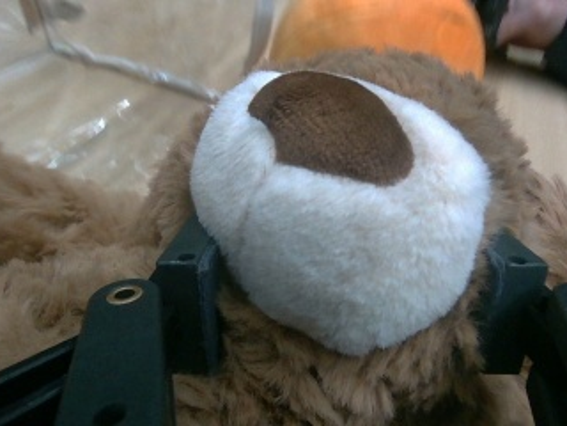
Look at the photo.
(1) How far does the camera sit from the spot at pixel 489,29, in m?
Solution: 0.351 m
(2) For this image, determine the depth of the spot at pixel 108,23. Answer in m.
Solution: 0.381 m
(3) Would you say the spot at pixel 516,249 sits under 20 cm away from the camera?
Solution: yes
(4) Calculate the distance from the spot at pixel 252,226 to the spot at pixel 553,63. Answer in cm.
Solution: 42.9 cm
